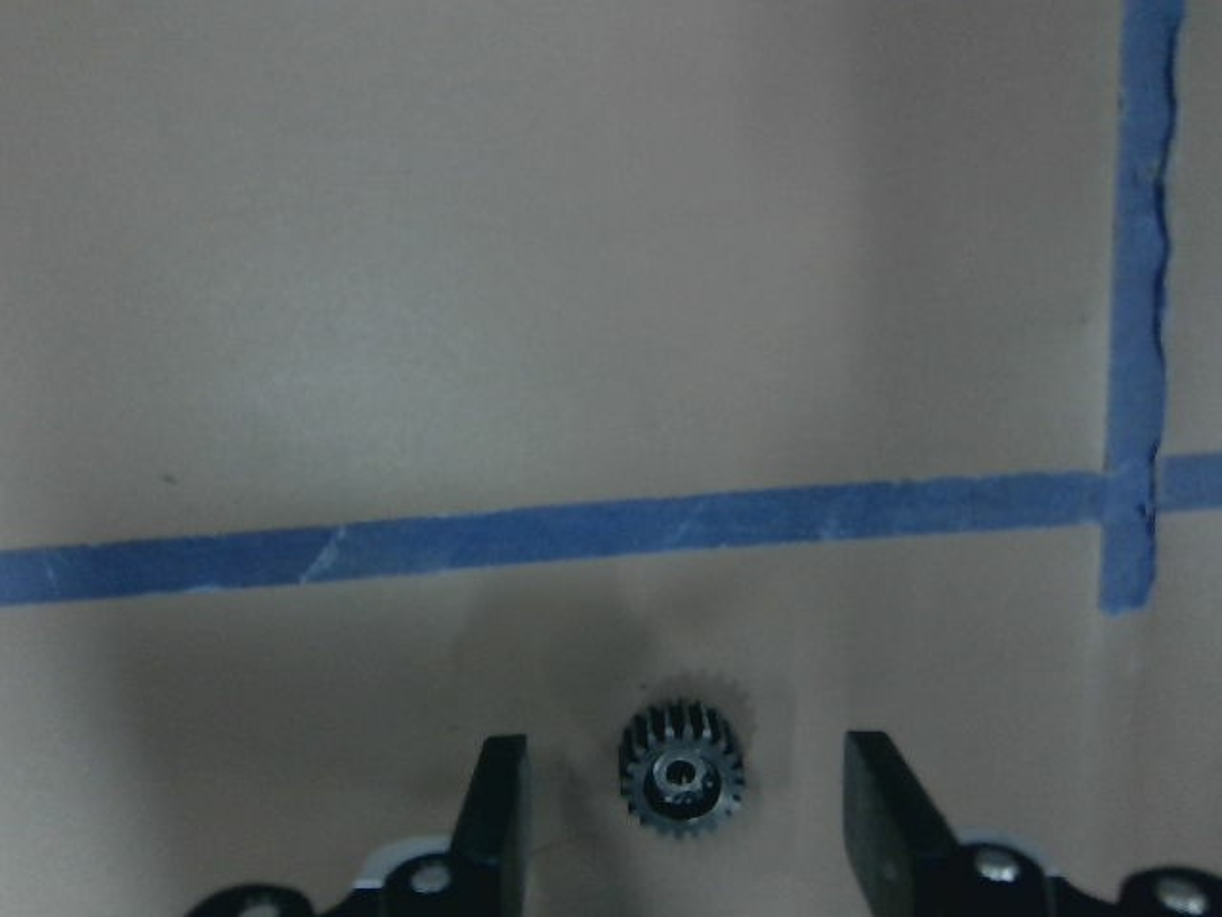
width of the bearing gear in scene: 2.2 cm
camera depth of the bearing gear: 16.1 cm
